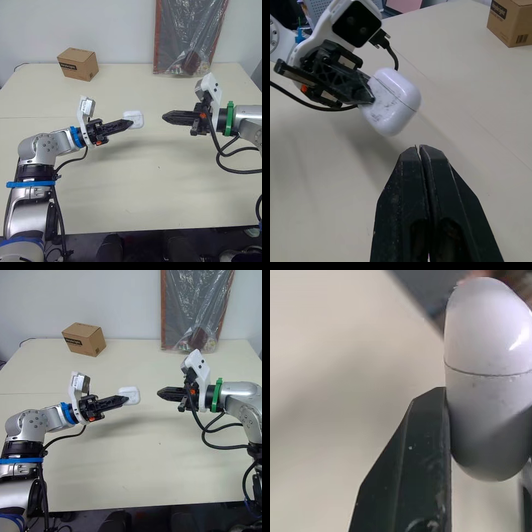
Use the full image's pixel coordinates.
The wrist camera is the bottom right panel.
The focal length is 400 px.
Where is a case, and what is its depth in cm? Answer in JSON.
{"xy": [491, 376], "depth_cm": 7.8}
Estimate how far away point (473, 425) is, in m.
0.082
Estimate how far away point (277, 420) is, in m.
0.239
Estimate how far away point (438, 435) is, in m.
0.071
